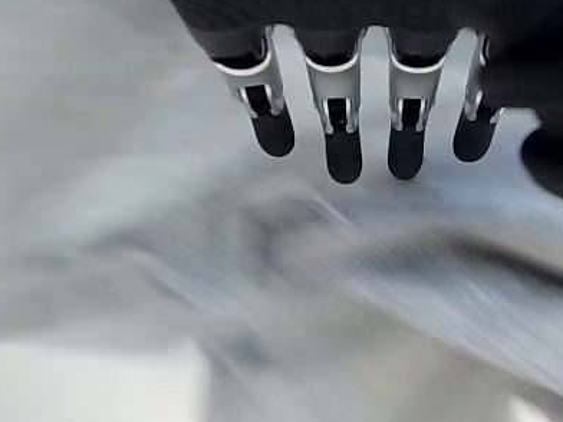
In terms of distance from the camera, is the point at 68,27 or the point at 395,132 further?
the point at 68,27

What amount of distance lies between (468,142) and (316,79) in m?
0.061

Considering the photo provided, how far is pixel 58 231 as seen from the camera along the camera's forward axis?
220 millimetres

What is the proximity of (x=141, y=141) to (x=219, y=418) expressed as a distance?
127 mm

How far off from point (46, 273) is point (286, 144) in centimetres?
12.7

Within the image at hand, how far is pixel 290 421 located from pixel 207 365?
4.3 cm

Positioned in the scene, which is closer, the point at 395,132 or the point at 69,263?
the point at 395,132

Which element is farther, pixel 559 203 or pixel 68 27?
pixel 68 27

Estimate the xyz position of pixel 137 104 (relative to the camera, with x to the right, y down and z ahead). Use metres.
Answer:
(-0.064, -0.048, 0.221)

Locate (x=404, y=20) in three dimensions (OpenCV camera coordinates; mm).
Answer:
(20, -31, 73)

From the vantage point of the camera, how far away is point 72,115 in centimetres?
22.6

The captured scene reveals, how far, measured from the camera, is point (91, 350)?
0.691ft

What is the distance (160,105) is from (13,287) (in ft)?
0.334

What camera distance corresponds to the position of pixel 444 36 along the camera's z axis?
0.106 m

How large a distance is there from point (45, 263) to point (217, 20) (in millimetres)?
170

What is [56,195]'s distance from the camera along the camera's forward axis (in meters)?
0.222

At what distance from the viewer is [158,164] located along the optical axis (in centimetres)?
21.6

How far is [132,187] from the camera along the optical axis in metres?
0.217

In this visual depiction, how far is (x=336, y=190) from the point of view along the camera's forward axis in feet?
0.642

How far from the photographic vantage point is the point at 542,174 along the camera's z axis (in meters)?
0.063

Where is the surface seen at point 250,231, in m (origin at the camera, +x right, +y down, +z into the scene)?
(-0.013, 0.009, 0.203)
